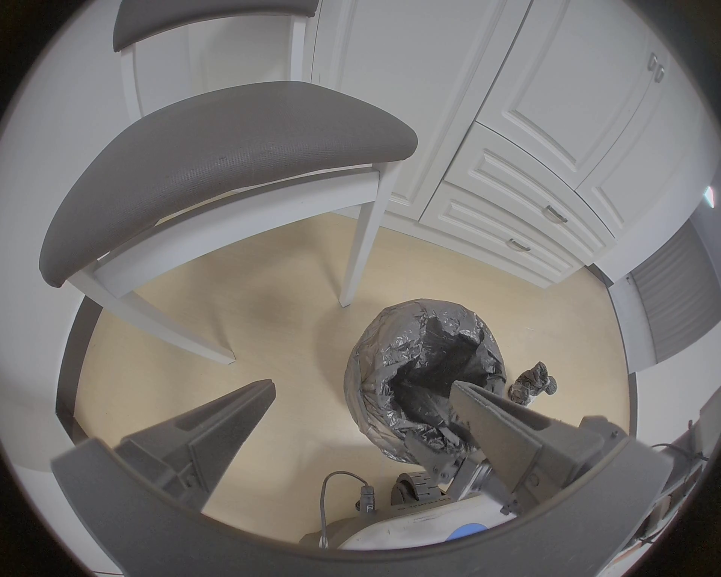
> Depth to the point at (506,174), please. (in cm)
Around 40.6 cm.
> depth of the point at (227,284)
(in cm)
Approximately 49.2 cm.
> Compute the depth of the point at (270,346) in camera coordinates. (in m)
Approximately 0.445 m.
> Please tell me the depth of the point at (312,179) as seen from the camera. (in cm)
The camera is 16.8 cm from the point at (312,179).
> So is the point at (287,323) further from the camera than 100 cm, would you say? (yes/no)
No.
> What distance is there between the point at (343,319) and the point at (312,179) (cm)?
Around 39.4 cm.
